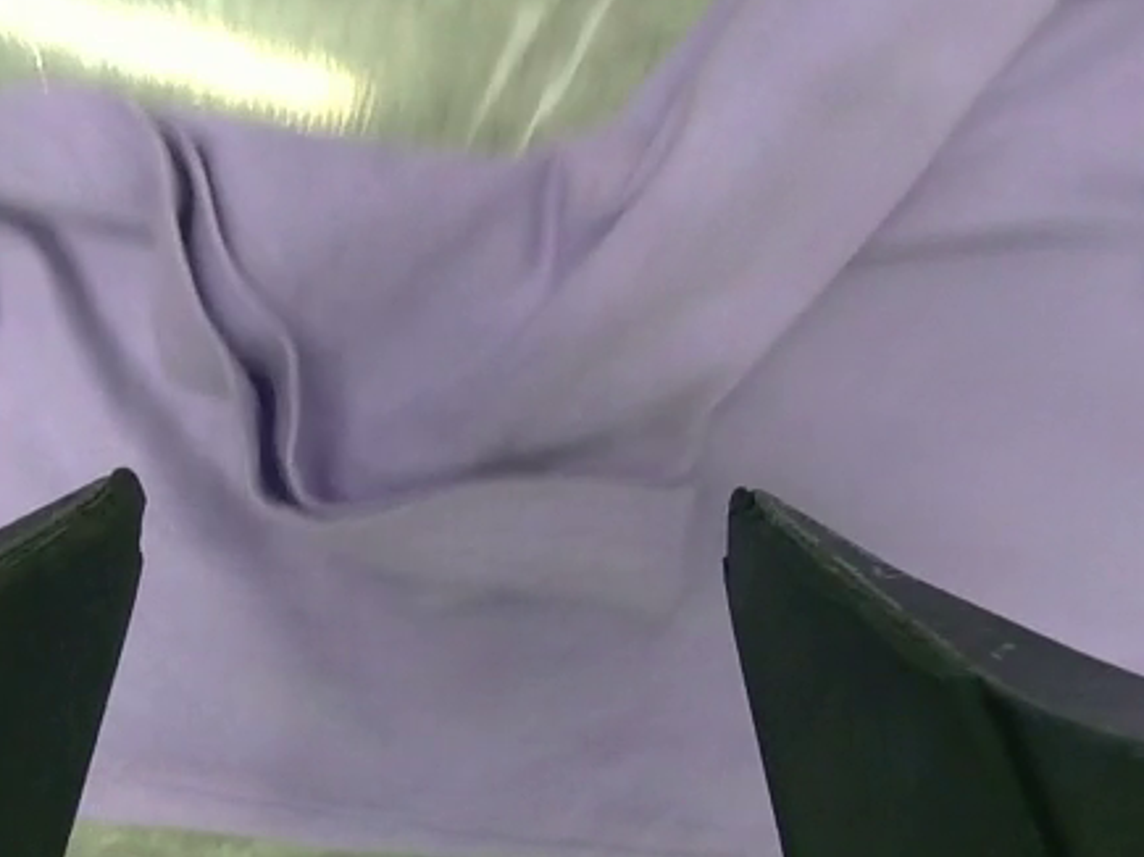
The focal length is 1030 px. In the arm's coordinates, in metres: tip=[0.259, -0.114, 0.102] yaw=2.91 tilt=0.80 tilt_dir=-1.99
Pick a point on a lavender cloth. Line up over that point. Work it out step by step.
Lavender cloth: at (916, 261)
Spot straight below the gripper: (392, 447)
Offset right in the picture ≈ 0.128 m
Offset up in the picture ≈ 0.038 m
Picture right, in the arm's axes = (cos(yaw), sin(yaw)) = (cos(2.91), sin(2.91)) = (-0.973, 0.230)
Picture up, in the arm's axes = (-sin(yaw), cos(yaw)) = (-0.230, -0.973)
Move = offset right × picture right + offset up × picture up = 0.128 × (-0.973, 0.230) + 0.038 × (-0.230, -0.973) = (-0.133, -0.008) m
Target = tip + move = (0.259, -0.114) + (-0.133, -0.008) = (0.126, -0.122) m
Distance to move = √((-0.133)² + (-0.008)²) = 0.133 m
Lined up already (within 0.02 m)? 0.133 ≥ 0.02, so no
